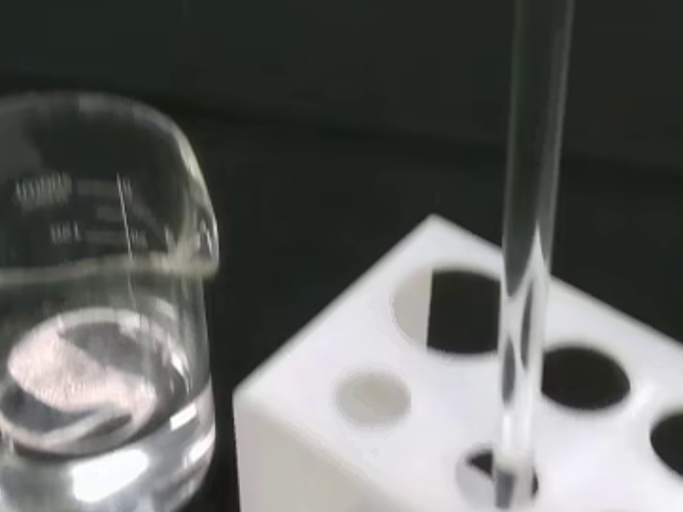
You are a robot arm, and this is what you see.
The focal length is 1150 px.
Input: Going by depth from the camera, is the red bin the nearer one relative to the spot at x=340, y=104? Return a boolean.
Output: I'd need a view that shows the red bin, and this one doesn't.
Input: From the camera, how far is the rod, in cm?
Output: about 16.5 cm
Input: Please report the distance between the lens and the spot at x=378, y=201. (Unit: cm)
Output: about 41.8 cm
